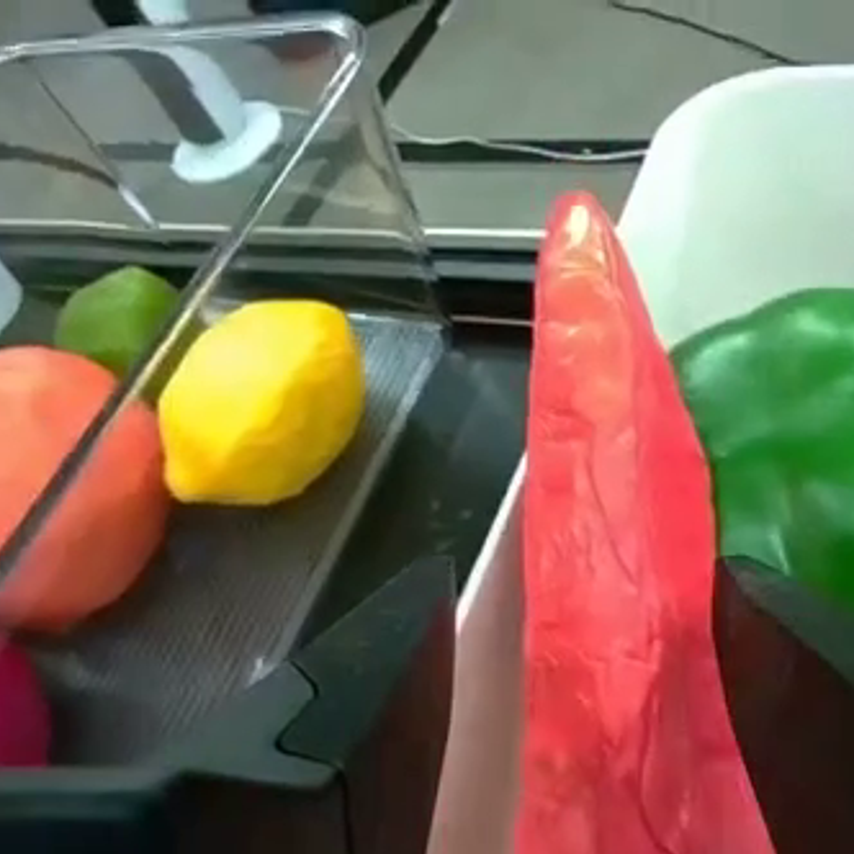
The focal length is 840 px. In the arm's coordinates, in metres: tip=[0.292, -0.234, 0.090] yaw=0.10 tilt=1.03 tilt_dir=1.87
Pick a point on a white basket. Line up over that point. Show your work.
White basket: pixel (788, 178)
Spot straight below the gripper: (614, 617)
Offset right in the picture: about 0.042 m
Offset up in the picture: about 0.116 m
Picture right, in the arm's axes = (cos(yaw), sin(yaw)) = (cos(0.10), sin(0.10)) = (0.995, 0.100)
Picture up, in the arm's axes = (-sin(yaw), cos(yaw)) = (-0.100, 0.995)
Move = offset right * picture right + offset up * picture up = 0.042 * (0.995, 0.100) + 0.116 * (-0.100, 0.995) = (0.030, 0.120) m
Target = tip + move = (0.292, -0.234) + (0.030, 0.120) = (0.322, -0.114) m
Length of the move = sqrt(0.030^2 + 0.120^2) = 0.124 m
Lined up before the move (within 0.02 m)? 0.124 >= 0.02, so no
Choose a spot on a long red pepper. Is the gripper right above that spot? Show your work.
Long red pepper: pixel (595, 387)
Spot straight below the gripper: (614, 617)
Offset right in the picture: about 0.001 m
Offset up in the picture: about 0.033 m
Picture right, in the arm's axes = (cos(yaw), sin(yaw)) = (cos(0.10), sin(0.10)) = (0.995, 0.100)
Picture up, in the arm's axes = (-sin(yaw), cos(yaw)) = (-0.100, 0.995)
Move = offset right * picture right + offset up * picture up = 0.001 * (0.995, 0.100) + 0.033 * (-0.100, 0.995) = (-0.002, 0.033) m
Target = tip + move = (0.292, -0.234) + (-0.002, 0.033) = (0.290, -0.201) m
Length of the move = sqrt((-0.002)^2 + 0.033^2) = 0.033 m
Lined up (within 0.02 m)? 0.033 >= 0.02, so no
